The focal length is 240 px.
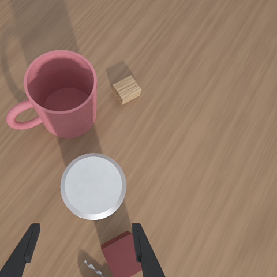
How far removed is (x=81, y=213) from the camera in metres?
0.176

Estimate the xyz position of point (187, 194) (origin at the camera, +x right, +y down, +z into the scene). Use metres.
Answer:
(0.065, 0.076, 0.332)

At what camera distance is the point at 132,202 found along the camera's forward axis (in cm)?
31.5

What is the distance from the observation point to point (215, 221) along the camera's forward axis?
0.328 metres

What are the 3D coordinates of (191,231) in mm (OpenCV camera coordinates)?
(68, 120, 319)

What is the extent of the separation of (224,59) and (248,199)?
0.225 m

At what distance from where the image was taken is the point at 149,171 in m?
0.332

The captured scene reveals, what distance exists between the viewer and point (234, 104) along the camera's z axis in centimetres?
38.7

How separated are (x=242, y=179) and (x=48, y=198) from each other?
26.8cm

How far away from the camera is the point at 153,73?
38.0 centimetres

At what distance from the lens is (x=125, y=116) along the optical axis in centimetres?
35.0

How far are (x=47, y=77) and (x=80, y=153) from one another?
111 millimetres

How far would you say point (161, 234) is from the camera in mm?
311

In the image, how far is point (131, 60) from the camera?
0.381 meters

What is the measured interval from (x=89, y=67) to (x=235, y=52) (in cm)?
27.1

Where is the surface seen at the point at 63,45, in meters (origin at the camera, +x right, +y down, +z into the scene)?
(-0.122, -0.150, 0.368)
